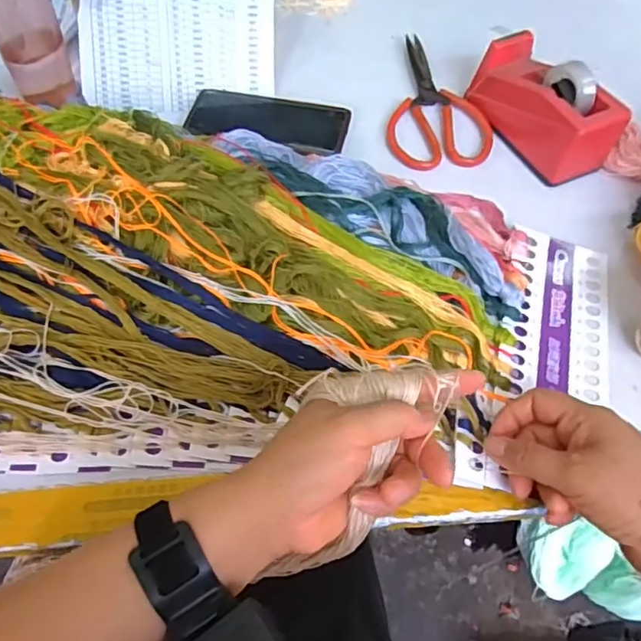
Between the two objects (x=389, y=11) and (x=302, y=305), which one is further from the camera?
(x=389, y=11)

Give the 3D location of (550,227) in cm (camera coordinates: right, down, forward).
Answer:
(21.0, -8.5, 56.4)

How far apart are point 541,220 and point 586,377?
169 millimetres

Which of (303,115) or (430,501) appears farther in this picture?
(303,115)

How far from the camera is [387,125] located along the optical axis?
0.62 m

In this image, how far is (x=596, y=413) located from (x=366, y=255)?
0.658 ft

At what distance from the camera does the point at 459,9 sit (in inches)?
28.44

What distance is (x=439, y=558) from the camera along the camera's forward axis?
101.7 cm

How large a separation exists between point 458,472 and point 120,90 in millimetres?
510

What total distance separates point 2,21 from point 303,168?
360 millimetres

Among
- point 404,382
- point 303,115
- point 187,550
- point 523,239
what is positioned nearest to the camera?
point 187,550

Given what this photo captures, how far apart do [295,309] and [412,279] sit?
10.0 cm

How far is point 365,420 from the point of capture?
1.032ft

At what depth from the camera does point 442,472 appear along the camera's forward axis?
0.31 metres

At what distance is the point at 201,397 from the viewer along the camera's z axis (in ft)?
1.41

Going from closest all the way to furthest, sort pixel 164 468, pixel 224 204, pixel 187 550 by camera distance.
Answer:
pixel 187 550 → pixel 164 468 → pixel 224 204

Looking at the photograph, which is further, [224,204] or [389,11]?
[389,11]

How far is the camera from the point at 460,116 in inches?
24.50

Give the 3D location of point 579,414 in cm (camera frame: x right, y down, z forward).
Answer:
(16.5, 6.2, 39.0)

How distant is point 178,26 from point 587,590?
81.8cm

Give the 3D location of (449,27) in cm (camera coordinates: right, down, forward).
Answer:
(14.6, -34.2, 70.4)

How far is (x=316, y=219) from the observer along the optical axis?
1.588ft

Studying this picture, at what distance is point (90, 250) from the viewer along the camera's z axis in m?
0.44
